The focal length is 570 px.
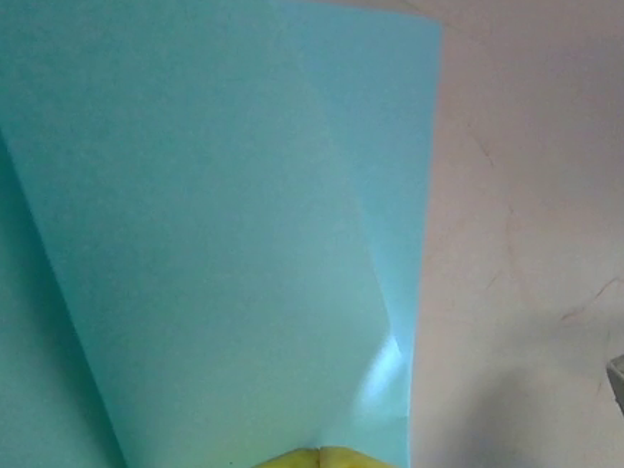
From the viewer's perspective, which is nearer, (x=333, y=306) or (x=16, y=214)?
(x=16, y=214)

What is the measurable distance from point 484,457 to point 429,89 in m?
0.088

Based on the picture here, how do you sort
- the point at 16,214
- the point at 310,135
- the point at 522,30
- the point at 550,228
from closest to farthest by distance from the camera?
the point at 16,214 < the point at 310,135 < the point at 522,30 < the point at 550,228

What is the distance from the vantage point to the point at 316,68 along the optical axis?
3.22 inches

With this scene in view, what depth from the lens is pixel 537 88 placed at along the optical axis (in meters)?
0.124

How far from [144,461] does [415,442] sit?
0.202 ft

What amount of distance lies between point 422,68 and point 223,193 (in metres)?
0.045

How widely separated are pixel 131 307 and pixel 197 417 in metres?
0.019

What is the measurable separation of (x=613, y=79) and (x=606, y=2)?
0.020 m

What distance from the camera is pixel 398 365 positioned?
0.338 feet

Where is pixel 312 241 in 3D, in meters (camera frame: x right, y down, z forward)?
(0.000, 0.001, 0.085)

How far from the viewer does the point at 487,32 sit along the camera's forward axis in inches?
4.26

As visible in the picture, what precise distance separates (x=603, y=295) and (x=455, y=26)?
4.16 inches

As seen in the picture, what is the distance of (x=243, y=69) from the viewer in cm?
7.3

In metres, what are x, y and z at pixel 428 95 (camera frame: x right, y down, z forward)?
(0.020, -0.024, 0.099)

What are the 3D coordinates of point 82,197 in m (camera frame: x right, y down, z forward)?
(-0.025, -0.004, 0.061)

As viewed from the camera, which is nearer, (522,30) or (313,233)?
(313,233)

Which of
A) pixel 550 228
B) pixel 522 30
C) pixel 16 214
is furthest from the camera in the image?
pixel 550 228

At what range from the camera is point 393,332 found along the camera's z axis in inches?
4.03

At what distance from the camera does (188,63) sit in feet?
0.223

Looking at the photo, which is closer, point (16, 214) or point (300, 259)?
point (16, 214)

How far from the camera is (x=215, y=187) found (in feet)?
0.238

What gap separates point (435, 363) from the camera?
0.370 feet
